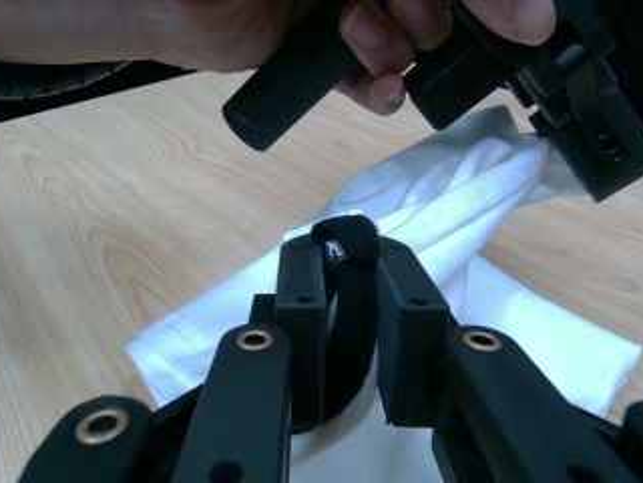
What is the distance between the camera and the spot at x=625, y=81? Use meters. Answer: 1.595
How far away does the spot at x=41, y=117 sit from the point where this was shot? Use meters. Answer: 0.457
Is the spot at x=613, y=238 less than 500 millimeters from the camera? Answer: yes
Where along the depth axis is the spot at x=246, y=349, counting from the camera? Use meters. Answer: 0.067
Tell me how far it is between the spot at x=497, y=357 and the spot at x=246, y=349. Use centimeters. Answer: 3.8
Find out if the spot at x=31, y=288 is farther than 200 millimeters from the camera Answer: yes
